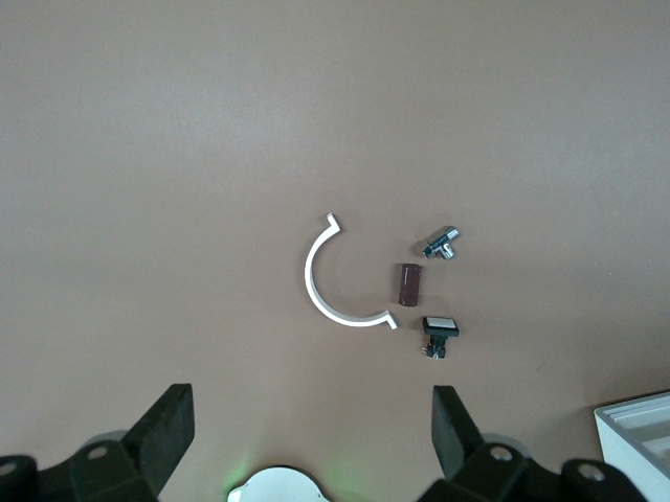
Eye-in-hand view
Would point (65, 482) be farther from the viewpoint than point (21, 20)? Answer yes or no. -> no
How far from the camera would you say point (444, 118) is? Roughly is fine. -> 58 centimetres
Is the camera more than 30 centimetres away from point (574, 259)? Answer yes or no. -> yes
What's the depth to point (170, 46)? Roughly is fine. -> 58 centimetres
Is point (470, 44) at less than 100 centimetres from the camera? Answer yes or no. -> yes
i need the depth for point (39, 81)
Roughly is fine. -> 60 centimetres
